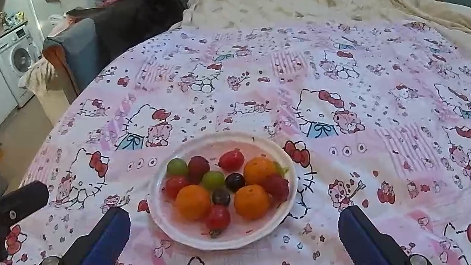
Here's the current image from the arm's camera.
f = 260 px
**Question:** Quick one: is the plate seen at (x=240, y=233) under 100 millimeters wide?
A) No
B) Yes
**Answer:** A

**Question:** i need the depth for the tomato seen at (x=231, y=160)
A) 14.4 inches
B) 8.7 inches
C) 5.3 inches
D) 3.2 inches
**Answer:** A

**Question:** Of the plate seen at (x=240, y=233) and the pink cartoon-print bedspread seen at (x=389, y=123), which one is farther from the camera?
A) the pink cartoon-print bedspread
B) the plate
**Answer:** A

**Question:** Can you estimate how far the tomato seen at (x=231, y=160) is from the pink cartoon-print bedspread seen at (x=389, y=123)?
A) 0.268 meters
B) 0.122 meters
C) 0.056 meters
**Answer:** A

